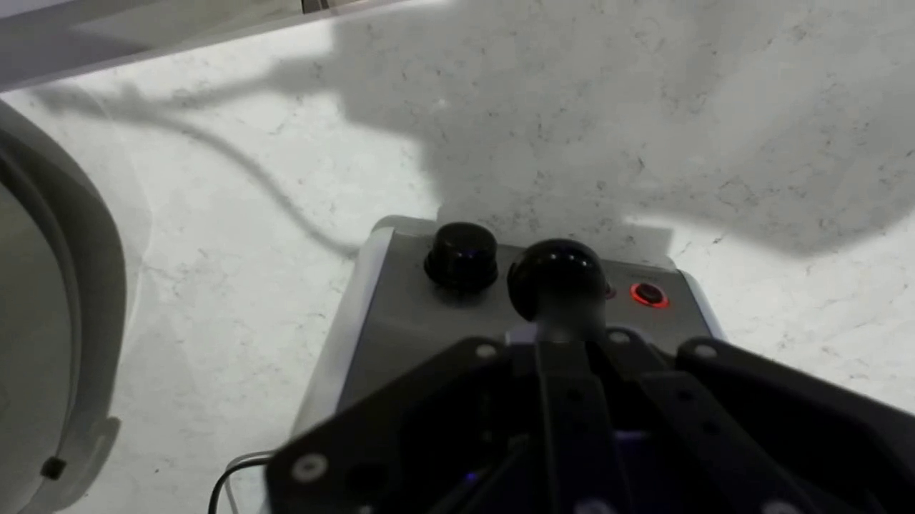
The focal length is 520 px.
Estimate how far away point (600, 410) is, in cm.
9.3
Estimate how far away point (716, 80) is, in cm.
21.2
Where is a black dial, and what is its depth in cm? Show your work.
Pixel: (464, 258)
Edge pixels: (432, 246), (497, 270)
Size in the image = √((497 - 432)² + (270 - 246)²) = 69 px
Actual size ≈ 2.7 cm
Distance = focal length × actual size / size in the image = 520 × 2.7 / 69 = 20.3 cm
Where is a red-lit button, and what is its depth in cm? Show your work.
Pixel: (650, 295)
Edge pixels: (629, 290), (668, 300)
Size in the image = √((668 - 629)² + (300 - 290)²) = 40 px
Actual size ≈ 1.6 cm
Distance = focal length × actual size / size in the image = 520 × 1.6 / 40 = 20.8 cm
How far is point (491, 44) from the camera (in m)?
0.210
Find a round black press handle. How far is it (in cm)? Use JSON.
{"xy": [557, 267], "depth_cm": 16.8}
